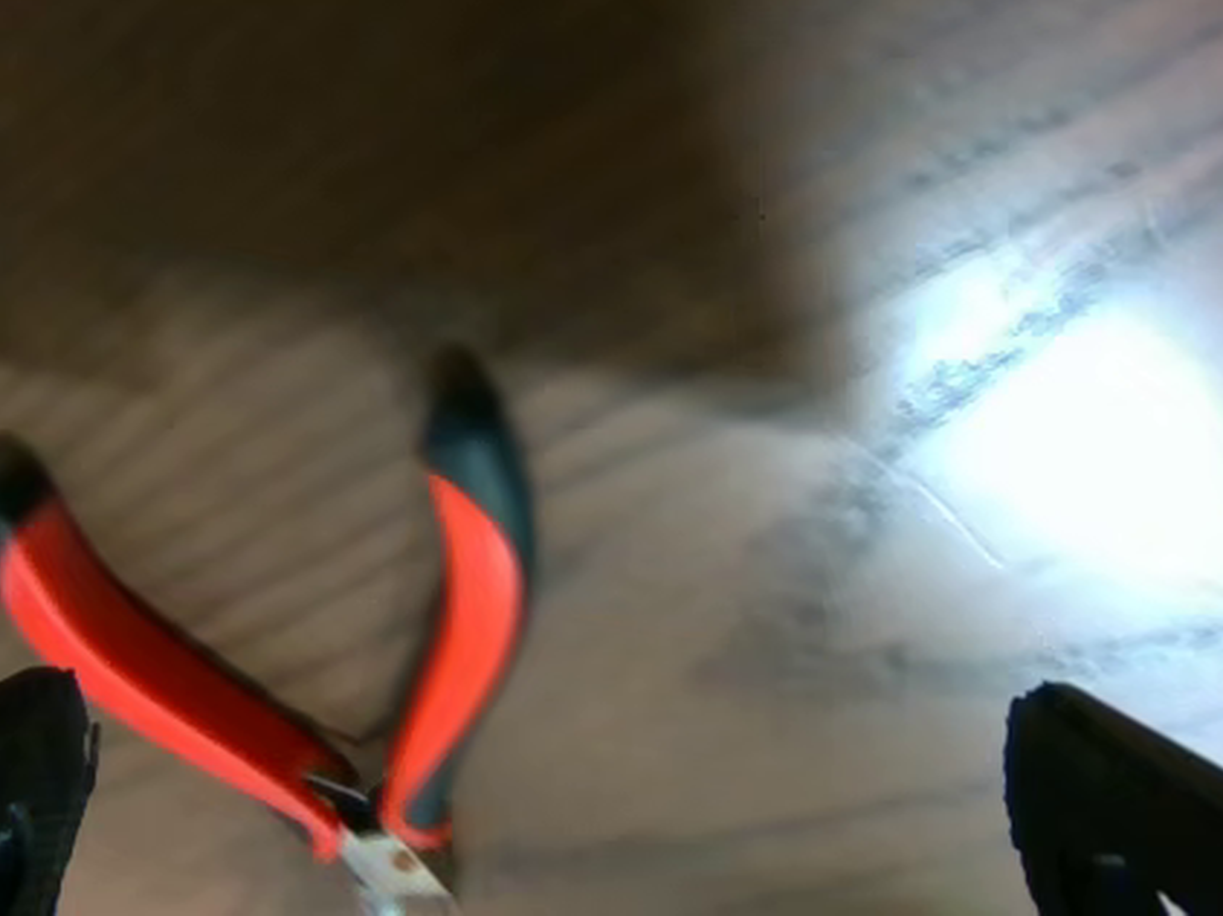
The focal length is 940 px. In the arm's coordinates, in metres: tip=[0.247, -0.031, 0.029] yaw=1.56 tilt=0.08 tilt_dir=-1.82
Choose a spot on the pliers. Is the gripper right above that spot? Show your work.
Pliers: at (473, 627)
Going straight down, the gripper lands at: (569, 501)
Gap right in the image ~ -0.012 m
Gap up in the image ~ -0.015 m
Image right, in the arm's axes = (cos(yaw), sin(yaw)) = (cos(1.56), sin(1.56)) = (0.011, 1.000)
Image up, in the arm's axes = (-sin(yaw), cos(yaw)) = (-1.000, 0.011)
Move = gap right * image right + gap up * image up = -0.012 * (0.011, 1.000) + (-0.015) * (-1.000, 0.011) = (0.015, -0.012) m
New position = tip + move = (0.247, -0.031) + (0.015, -0.012) = (0.262, -0.043) m
Length of the move = sqrt(0.015**2 + (-0.012)**2) = 0.019 m
Lined up (within 0.02 m)? 0.019 < 0.02, so yes
